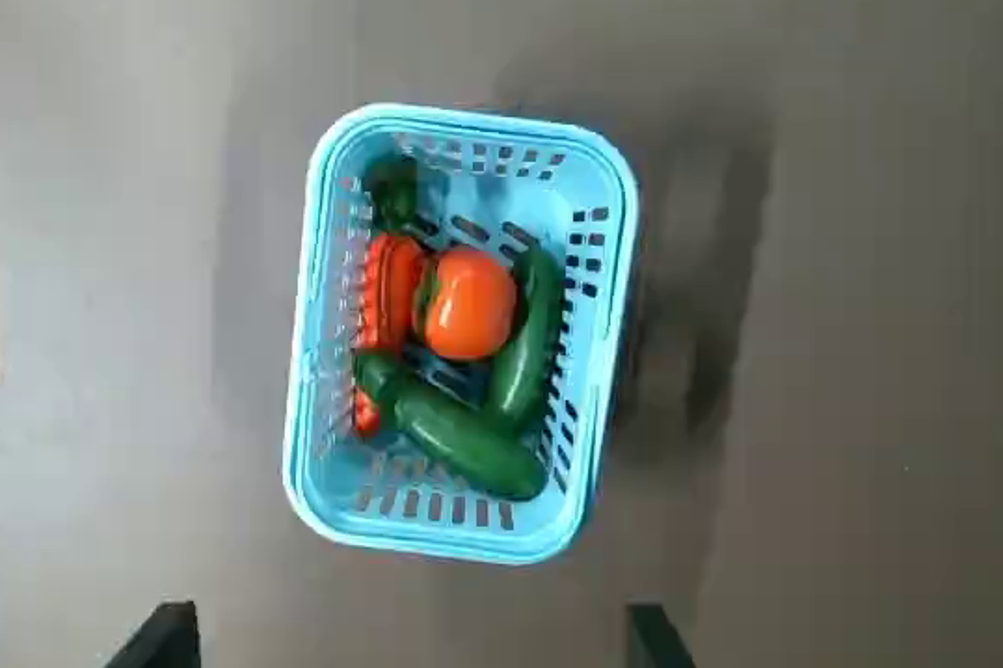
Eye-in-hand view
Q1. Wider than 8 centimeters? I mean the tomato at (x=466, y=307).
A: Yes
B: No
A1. B

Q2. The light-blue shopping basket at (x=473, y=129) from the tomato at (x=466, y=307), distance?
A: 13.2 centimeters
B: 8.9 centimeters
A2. A

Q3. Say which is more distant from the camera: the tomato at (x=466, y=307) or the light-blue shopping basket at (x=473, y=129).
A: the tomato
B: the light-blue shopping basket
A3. A

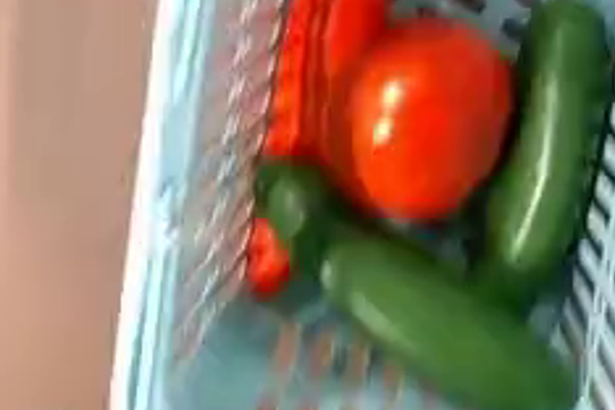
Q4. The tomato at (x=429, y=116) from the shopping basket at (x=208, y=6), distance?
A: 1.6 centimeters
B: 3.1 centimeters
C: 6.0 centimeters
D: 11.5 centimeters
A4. D

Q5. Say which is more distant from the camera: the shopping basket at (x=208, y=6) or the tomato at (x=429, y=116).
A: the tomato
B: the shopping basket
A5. A

